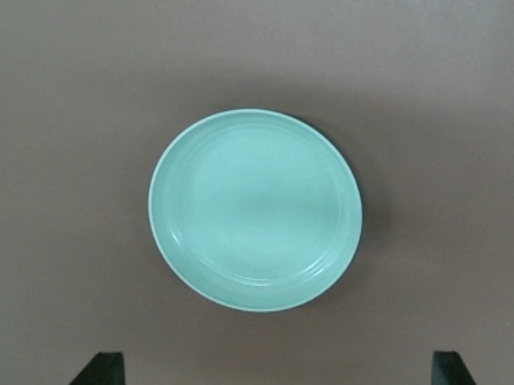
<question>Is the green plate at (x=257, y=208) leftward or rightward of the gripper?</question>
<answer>For the green plate at (x=257, y=208), it's left.</answer>
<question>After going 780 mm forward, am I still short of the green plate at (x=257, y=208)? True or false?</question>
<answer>false</answer>
